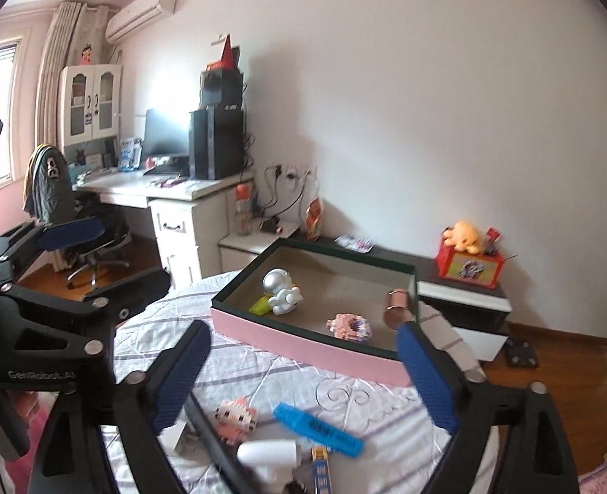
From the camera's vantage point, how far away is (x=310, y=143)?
1.321m

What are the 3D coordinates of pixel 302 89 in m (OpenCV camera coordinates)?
(-0.006, -0.846, 1.214)

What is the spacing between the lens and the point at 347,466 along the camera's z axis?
0.187m

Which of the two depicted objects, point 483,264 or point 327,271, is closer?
point 327,271

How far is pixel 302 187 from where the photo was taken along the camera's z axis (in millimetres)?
1418

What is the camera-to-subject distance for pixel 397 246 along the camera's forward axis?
137.7cm

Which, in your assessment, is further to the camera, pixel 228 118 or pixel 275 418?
pixel 228 118

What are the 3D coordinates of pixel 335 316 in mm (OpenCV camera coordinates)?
(51, 111, 404)

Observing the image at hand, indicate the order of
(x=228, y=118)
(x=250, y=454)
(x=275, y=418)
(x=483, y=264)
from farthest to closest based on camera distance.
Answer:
(x=228, y=118) → (x=483, y=264) → (x=275, y=418) → (x=250, y=454)

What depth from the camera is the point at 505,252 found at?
115.0 centimetres

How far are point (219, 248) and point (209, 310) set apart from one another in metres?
0.938

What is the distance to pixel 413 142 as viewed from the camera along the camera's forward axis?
1.140 meters

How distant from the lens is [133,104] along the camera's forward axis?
160.8cm

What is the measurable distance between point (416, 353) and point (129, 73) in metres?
2.630

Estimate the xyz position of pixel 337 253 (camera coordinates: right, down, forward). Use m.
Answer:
(0.066, 0.013, 0.504)

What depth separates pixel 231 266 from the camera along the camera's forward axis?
51.56 inches

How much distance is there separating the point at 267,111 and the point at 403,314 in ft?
4.389

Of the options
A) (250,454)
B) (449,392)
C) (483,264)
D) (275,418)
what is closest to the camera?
(449,392)

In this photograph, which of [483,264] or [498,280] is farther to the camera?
[498,280]

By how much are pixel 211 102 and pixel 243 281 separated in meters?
1.104

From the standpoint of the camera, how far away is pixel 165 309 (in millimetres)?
386

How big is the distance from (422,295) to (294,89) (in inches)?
47.74

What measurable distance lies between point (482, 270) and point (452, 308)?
0.809ft
